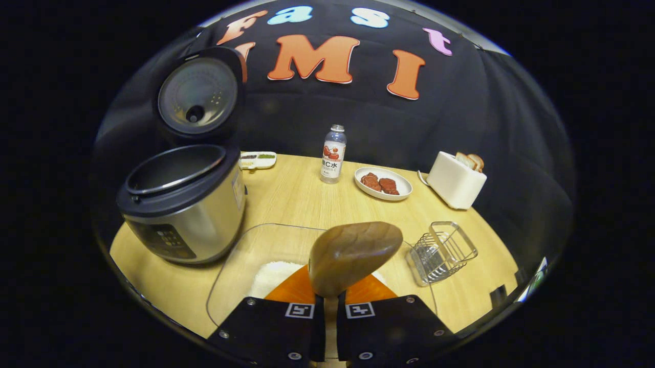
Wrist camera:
Between the wooden table at column 302, row 194 and point column 451, row 141, which is further from where the shot was taken? Tell me briefly. Answer: Point column 451, row 141, by depth.
How much distance separates the camera from point column 208, row 156, in cm? Tell me briefly. Answer: Approximately 20.7 centimeters.
I'm wondering how far point column 289, row 260 is from the wooden table at column 302, row 194. (Unit: cm) Tell me briefly. Answer: Roughly 21.5 centimeters in a straight line.
Seen from the camera, which is farther off, point column 289, row 260 or point column 463, row 163? Answer in a sentence. Answer: Point column 463, row 163 is farther.
How much distance separates the camera from point column 303, row 64, in cm? Answer in a sentence. Answer: I'd estimate 46.6 centimeters.
